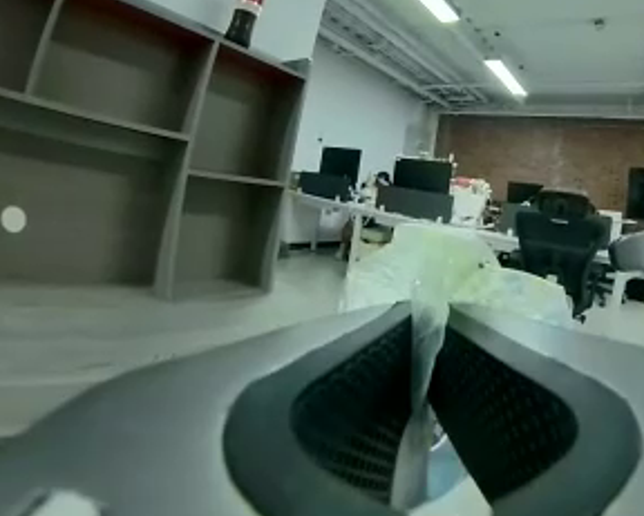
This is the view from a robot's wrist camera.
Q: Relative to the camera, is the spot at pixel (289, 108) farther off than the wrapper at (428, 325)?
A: yep
